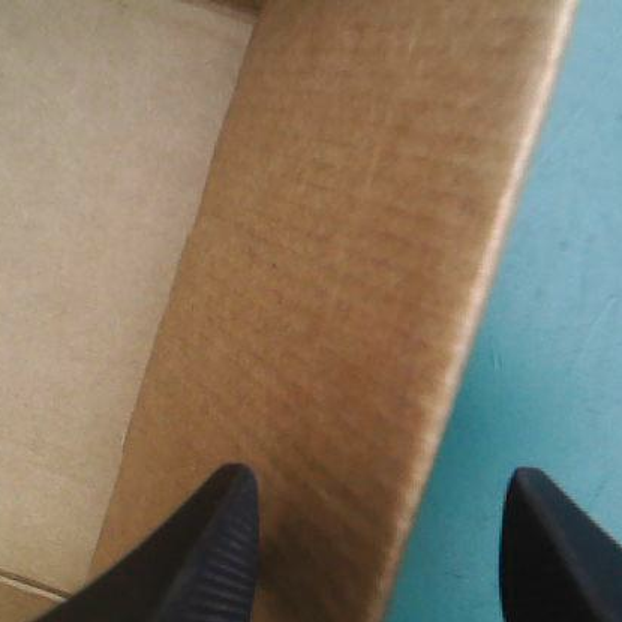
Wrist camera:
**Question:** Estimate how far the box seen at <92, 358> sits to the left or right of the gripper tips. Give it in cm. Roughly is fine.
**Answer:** Left 8 centimeters

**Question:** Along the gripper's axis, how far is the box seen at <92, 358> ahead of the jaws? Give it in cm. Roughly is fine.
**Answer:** 9 centimeters

